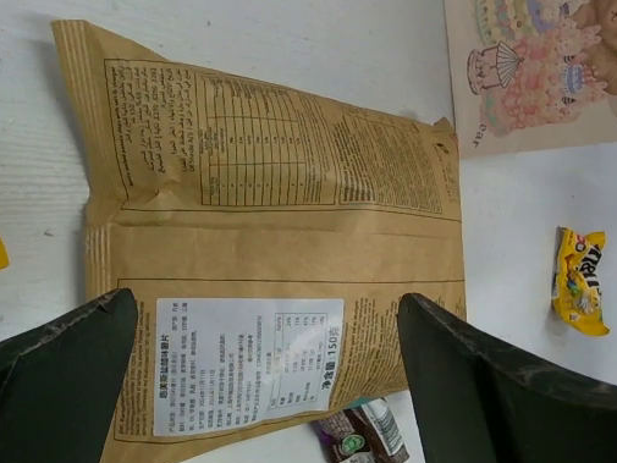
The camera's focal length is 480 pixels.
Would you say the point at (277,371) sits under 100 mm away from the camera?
No
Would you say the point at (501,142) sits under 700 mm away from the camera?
Yes
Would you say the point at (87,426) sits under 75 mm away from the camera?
No
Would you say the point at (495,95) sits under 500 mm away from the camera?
Yes
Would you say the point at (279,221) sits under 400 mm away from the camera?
Yes
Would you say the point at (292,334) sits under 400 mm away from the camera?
Yes
